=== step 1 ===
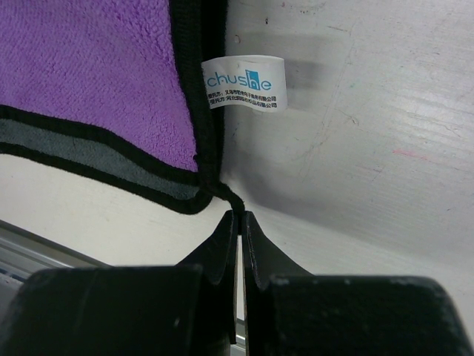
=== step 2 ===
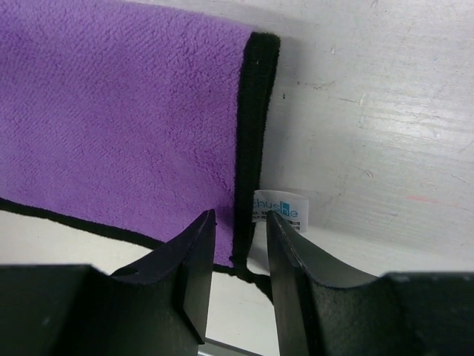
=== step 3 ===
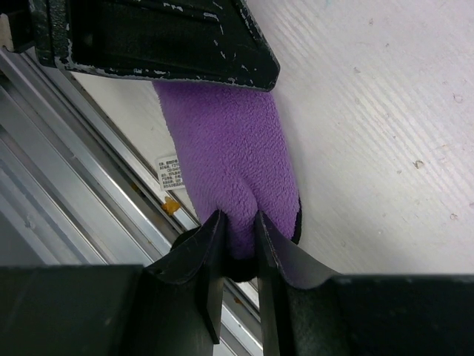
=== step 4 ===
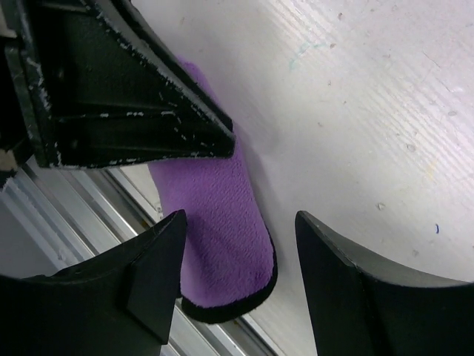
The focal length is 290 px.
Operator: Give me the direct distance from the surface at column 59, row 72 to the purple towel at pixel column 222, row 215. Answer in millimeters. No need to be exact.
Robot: 95 millimetres
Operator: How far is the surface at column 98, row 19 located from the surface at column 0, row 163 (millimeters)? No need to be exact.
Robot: 65 millimetres
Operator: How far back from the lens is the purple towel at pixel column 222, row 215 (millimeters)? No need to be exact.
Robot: 154 millimetres
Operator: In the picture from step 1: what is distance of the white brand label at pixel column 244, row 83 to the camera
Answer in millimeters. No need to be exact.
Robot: 117 millimetres
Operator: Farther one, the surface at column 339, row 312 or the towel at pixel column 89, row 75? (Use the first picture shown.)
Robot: the towel at pixel column 89, row 75
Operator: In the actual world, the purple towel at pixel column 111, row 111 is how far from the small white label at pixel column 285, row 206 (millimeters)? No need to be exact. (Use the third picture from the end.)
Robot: 98 millimetres
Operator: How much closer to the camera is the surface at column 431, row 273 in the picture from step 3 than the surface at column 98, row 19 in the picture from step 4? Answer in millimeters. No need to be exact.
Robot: 67 millimetres
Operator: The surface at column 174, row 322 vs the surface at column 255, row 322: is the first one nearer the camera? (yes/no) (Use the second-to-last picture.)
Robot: yes
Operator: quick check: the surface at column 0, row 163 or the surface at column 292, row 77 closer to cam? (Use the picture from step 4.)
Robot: the surface at column 0, row 163
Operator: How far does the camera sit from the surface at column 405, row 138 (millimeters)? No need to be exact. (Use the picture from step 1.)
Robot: 121 millimetres
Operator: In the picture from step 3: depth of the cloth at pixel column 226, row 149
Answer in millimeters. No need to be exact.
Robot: 136 millimetres
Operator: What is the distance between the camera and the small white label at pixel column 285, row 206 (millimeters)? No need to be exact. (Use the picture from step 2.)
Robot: 149 millimetres
